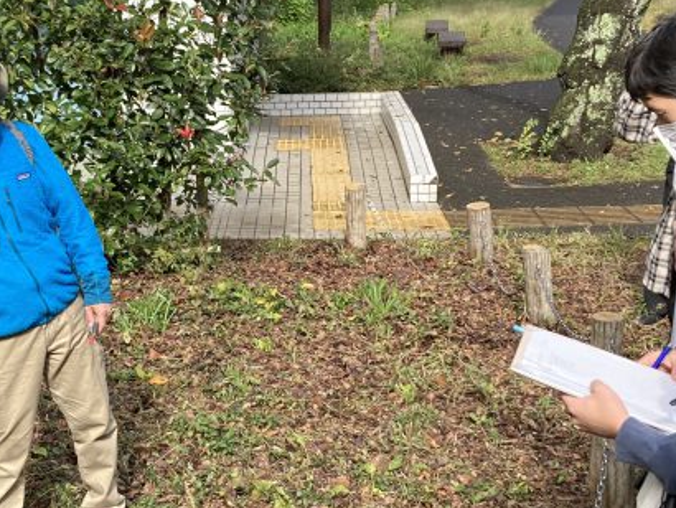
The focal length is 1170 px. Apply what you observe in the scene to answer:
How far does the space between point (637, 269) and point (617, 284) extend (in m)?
0.44

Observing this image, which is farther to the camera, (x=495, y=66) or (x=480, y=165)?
(x=495, y=66)

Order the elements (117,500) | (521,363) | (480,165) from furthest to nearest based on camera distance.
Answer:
(480,165) → (117,500) → (521,363)

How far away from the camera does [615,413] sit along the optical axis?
2.73 meters

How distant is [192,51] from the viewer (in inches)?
325

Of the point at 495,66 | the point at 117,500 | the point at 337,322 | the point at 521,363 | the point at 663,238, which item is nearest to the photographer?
the point at 521,363

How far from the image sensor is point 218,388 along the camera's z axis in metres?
6.54

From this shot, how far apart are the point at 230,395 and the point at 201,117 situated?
2683 mm

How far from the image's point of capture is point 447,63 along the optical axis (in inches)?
823

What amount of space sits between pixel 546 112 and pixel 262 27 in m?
8.26

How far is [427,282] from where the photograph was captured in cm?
851

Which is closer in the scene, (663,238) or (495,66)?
(663,238)

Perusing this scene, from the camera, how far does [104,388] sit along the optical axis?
4749 mm

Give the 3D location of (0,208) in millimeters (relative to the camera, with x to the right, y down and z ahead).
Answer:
(-1284, -174, 4345)

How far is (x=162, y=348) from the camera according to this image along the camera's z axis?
715cm

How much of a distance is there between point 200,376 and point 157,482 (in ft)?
4.33

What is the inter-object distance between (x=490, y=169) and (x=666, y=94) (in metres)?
9.31

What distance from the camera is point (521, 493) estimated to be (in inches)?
219

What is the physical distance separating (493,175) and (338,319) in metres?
5.72

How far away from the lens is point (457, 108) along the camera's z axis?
17363 mm

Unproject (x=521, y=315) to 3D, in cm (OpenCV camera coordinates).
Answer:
(120, 41, 786)

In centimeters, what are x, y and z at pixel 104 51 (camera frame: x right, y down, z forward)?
(-163, -141, 807)

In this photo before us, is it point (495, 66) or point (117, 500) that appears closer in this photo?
point (117, 500)
